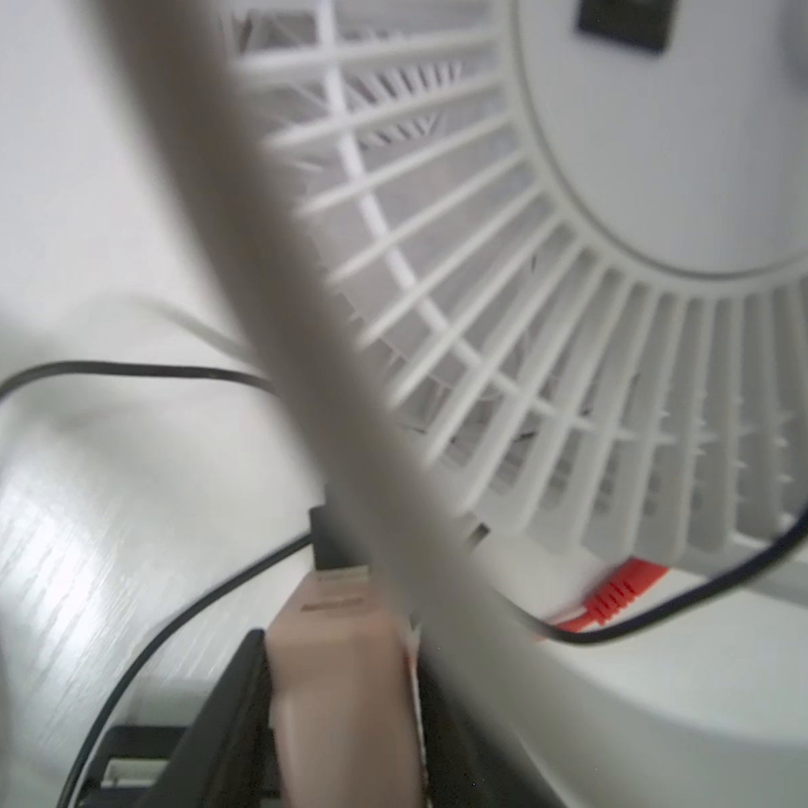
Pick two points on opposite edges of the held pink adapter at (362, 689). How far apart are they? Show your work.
Physical size ≈ 2.2 cm
Edges: (272, 695), (412, 686)
Size in pixels = √((412 − 272)² + (695 − 686)²) = 140 px
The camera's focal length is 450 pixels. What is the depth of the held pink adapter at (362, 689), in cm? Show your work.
Depth = focal length × physical size / size in pixels = 450 × 2.2 / 140 = 7.1 cm
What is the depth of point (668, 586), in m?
0.15
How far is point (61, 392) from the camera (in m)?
0.11
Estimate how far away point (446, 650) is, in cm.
12.8
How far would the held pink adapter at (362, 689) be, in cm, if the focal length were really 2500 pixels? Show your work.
Depth = focal length × physical size / size in pixels = 2500 × 2.2 / 140 = 39.3 cm
